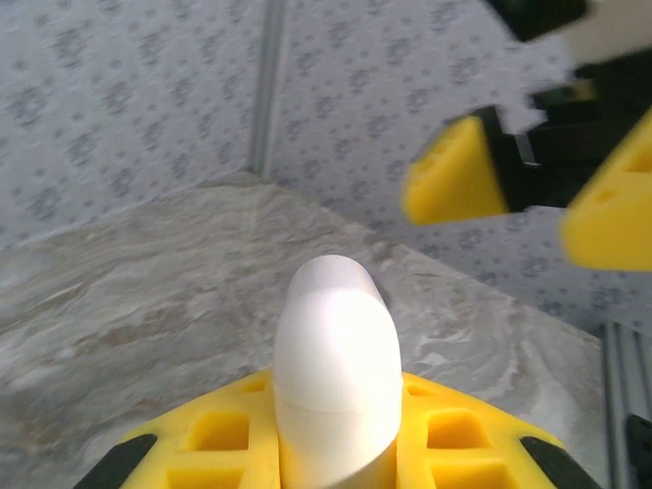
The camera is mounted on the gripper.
(1) depth of the spot at pixel (x=26, y=176)
Solution: about 49.9 cm
(2) Estimate depth: the spot at pixel (x=15, y=206).
Solution: about 50.3 cm
(3) Which is closer to the camera if you compare the spot at pixel (x=593, y=58) and the spot at pixel (x=15, y=348)?
Solution: the spot at pixel (x=593, y=58)
(4) camera distance: the spot at pixel (x=204, y=121) less than the spot at pixel (x=106, y=305)? Reply YES or NO.
Solution: NO
